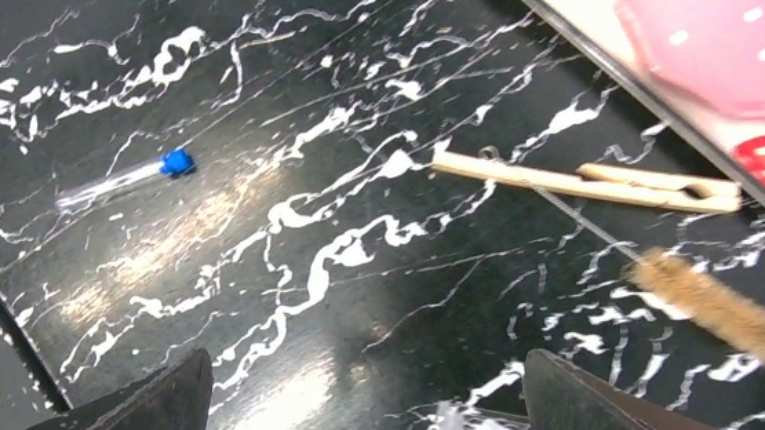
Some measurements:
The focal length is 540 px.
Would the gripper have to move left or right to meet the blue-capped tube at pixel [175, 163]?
Left.
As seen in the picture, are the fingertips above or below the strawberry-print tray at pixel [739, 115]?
Below.
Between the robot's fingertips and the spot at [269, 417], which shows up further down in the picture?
The spot at [269, 417].
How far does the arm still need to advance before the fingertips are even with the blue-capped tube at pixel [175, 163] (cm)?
19.1 centimetres.
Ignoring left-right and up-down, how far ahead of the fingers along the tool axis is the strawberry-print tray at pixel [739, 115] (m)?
0.187 metres.
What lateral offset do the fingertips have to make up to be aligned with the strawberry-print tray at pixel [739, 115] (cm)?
Right 20.9 centimetres.
